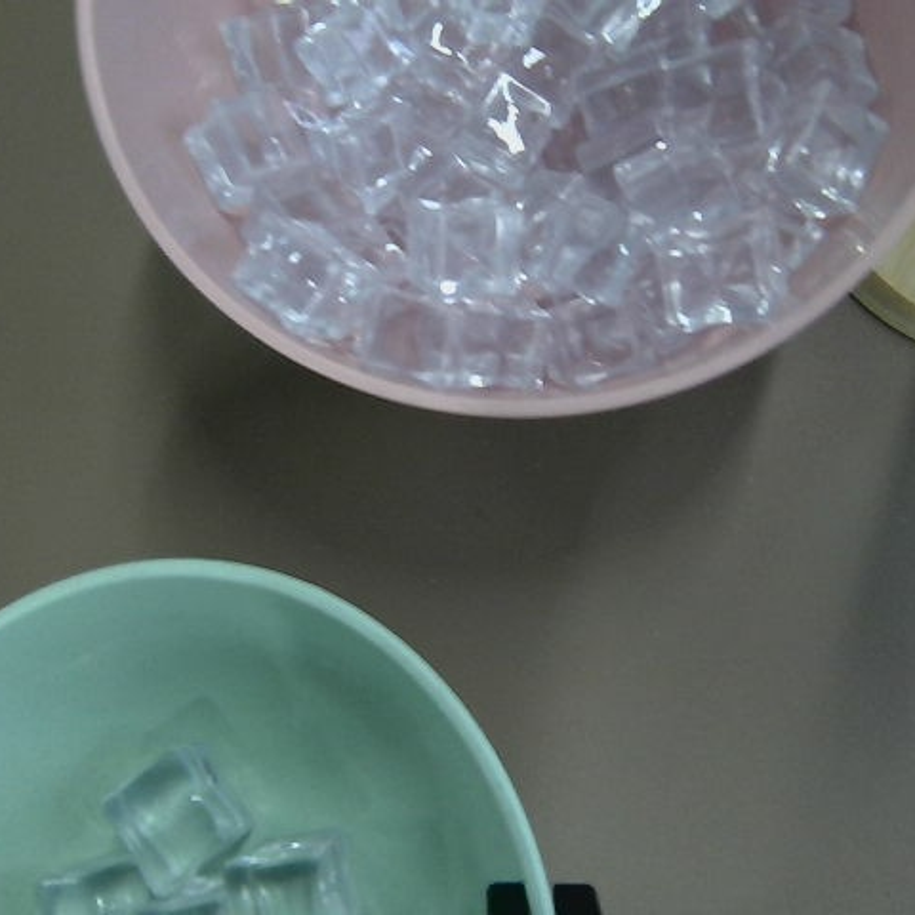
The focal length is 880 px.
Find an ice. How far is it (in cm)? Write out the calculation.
Pixel: (178, 818)
Endpoints: (143, 771), (206, 862)
Apparent size = sqrt((206 - 143)**2 + (862 - 771)**2) = 111 px
Real size ~ 2.4 cm
Distance = focal length * real size / apparent size = 880 * 2.4 / 111 = 19.0 cm
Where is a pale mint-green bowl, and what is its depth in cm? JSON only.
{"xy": [330, 725], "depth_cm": 19.6}
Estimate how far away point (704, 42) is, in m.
0.231
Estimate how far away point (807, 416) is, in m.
0.278
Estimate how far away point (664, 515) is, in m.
0.277
